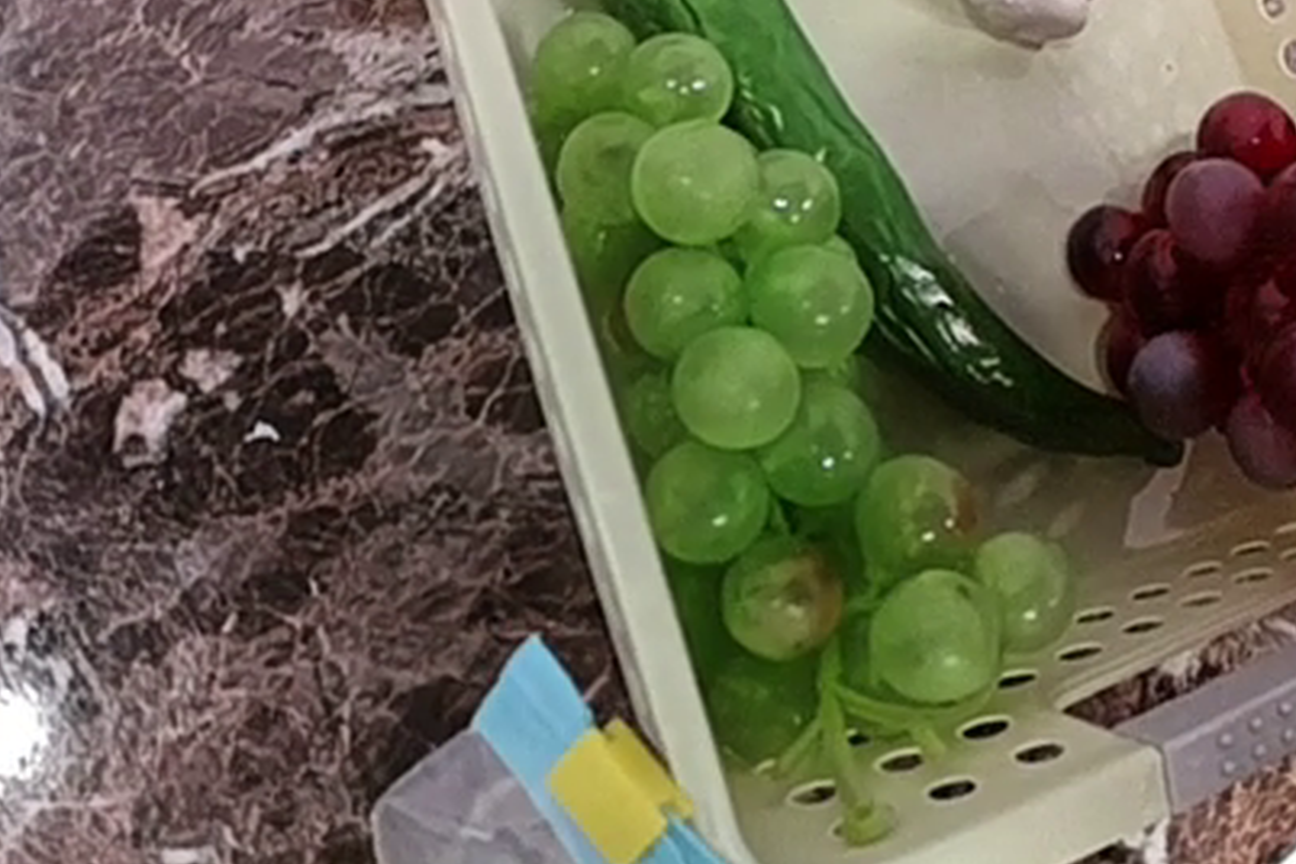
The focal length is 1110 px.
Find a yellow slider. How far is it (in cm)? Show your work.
Location: (614, 791)
Edge pixels: (579, 743), (656, 843)
Size in pixels = sqrt((656 - 579)**2 + (843 - 743)**2) = 126 px
True size ~ 1.4 cm
Distance = focal length * true size / size in pixels = 1110 * 1.4 / 126 = 12.3 cm
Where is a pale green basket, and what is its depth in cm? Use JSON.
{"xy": [1055, 807], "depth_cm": 13.4}
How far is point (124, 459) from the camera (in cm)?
18.9
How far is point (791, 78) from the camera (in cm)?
18.0
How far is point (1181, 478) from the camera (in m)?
0.228
